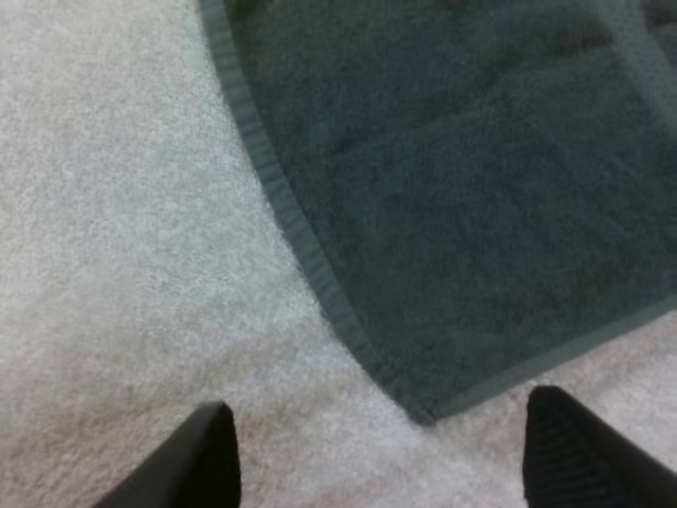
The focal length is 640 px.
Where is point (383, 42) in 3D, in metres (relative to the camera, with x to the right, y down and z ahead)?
(0.018, -0.123, 0.357)

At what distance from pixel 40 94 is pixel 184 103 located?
7.3cm

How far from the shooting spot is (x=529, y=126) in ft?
1.148

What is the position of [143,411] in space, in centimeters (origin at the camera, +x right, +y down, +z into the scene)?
(-9.6, 6.8, 30.1)

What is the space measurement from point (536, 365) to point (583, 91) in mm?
154

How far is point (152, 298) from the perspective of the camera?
314mm

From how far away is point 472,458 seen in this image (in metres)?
0.306

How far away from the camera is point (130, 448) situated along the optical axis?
297mm

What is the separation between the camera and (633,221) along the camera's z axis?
33.9 centimetres

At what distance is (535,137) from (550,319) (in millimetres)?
99

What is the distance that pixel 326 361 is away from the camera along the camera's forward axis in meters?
0.313

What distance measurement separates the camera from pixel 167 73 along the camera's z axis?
1.128ft

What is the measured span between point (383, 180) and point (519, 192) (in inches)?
2.85

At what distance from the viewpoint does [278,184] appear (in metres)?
0.334

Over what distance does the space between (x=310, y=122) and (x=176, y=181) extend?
7.7 centimetres

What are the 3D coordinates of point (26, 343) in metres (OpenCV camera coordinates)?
(-0.152, 0.037, 0.304)

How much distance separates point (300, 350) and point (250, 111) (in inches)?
5.11

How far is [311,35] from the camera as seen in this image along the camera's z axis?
354 mm
